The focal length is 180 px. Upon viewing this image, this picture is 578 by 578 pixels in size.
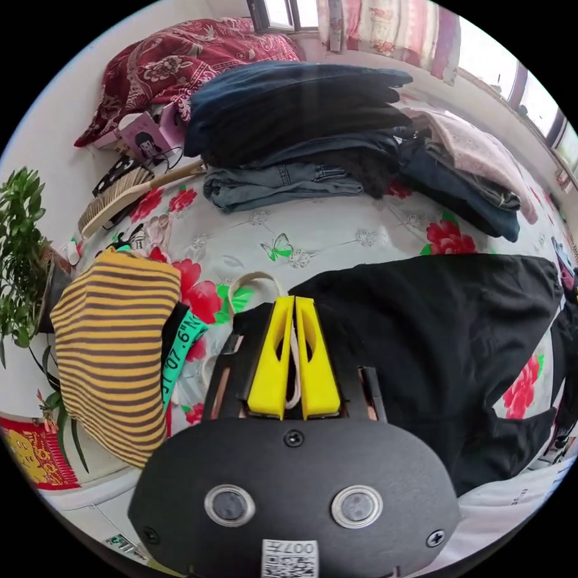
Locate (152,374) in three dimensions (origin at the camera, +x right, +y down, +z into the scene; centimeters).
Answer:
(-15.6, 9.4, 15.6)

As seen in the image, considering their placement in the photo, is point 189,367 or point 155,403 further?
point 189,367

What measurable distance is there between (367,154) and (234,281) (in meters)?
0.310

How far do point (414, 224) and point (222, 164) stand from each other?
0.369 metres

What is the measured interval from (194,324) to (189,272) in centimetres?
10.5

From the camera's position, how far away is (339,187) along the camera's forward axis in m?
0.298

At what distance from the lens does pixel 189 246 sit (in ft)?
1.018

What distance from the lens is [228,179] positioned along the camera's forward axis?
31.0 cm

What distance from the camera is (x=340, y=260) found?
26.5 centimetres

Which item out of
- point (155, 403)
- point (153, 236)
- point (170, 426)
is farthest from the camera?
point (153, 236)

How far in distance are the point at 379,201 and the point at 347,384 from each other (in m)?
0.340

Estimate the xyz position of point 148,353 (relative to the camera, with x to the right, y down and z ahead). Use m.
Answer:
(-0.157, 0.069, 0.157)

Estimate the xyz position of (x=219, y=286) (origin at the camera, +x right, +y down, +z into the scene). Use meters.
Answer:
(-0.110, -0.005, 0.275)

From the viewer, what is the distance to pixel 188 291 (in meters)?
0.280

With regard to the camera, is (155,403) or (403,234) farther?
(403,234)

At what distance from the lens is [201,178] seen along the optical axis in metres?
0.376

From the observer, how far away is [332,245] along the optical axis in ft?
0.901

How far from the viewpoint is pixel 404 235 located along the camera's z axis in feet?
0.874

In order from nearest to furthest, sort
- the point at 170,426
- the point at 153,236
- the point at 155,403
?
the point at 155,403
the point at 170,426
the point at 153,236

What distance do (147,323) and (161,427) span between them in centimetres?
13.0

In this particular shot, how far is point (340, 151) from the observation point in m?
0.246

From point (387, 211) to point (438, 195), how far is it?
0.115 m

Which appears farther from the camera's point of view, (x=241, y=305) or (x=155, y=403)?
(x=241, y=305)
